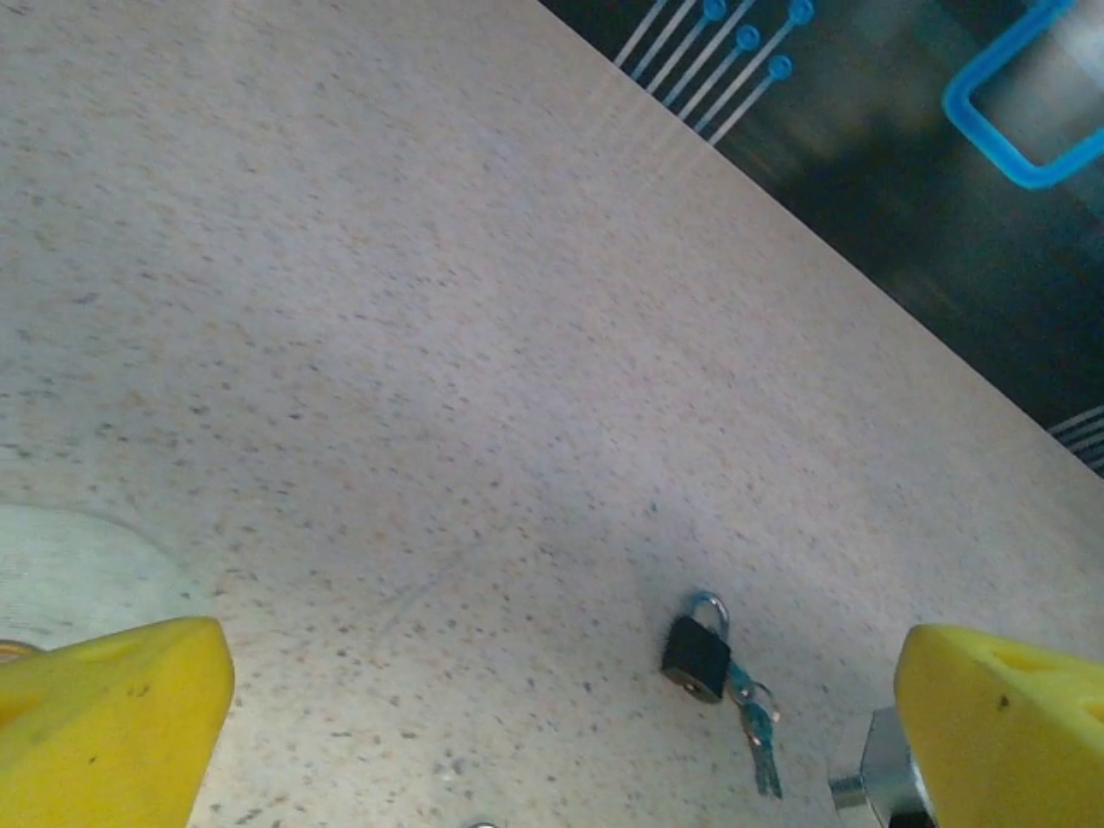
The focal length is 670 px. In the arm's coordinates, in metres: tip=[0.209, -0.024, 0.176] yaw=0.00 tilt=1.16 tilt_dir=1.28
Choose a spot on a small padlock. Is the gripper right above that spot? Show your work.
Small padlock: pixel (696, 654)
Going straight down, the gripper lands at: (268, 769)
Gap right in the picture ≈ 0.175 m
Gap up in the picture ≈ 0.059 m
Picture right, in the arm's axes = (cos(yaw), sin(yaw)) = (cos(0.00), sin(0.00)) = (1.000, 0.000)
Picture up, in the arm's axes = (-sin(yaw), cos(yaw)) = (0.000, 1.000)
Move = gap right * picture right + gap up * picture up = 0.175 * (1.000, 0.000) + 0.059 * (0.000, 1.000) = (0.175, 0.059) m
Goal = tip + move = (0.209, -0.024) + (0.175, 0.059) = (0.384, 0.035) m
Length of the move = sqrt(0.175^2 + 0.059^2) = 0.185 m
Lined up (within 0.02 m)? 0.185 >= 0.02, so no
